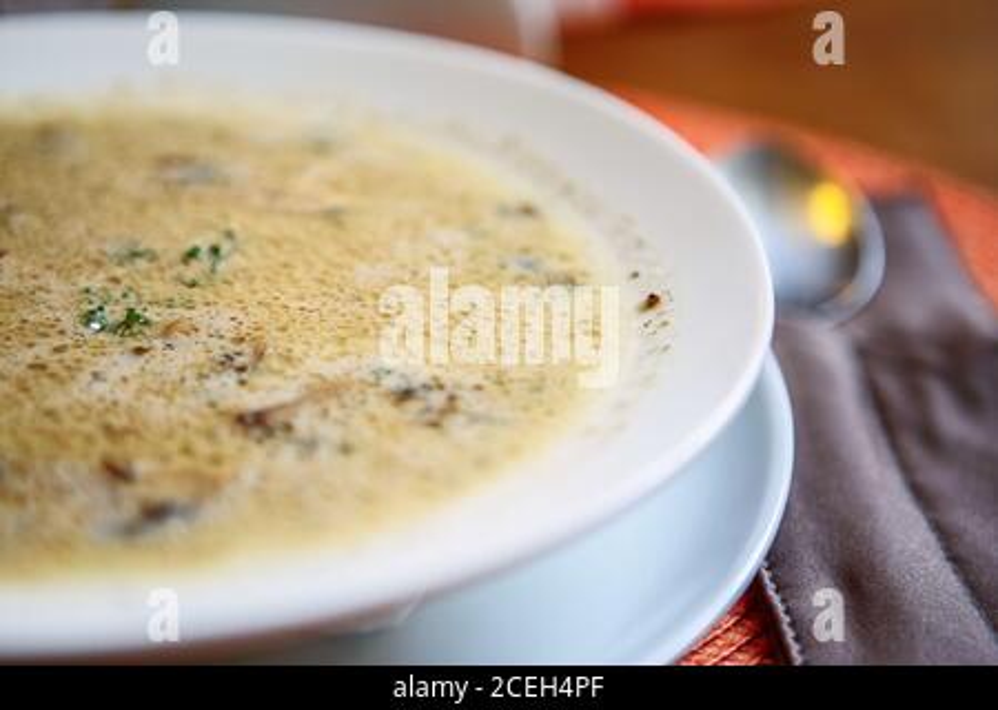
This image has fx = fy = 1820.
### I'm curious how wide the metal spoon at (x=808, y=231) is. Use cm. A rough figure will do.
4

### What distance is the metal spoon at (x=808, y=231) from the camera at in cm? A rough figure will do.
57

### Camera-to-white saucer under bowl at (x=615, y=566) range in cm? A rough figure will do.
40

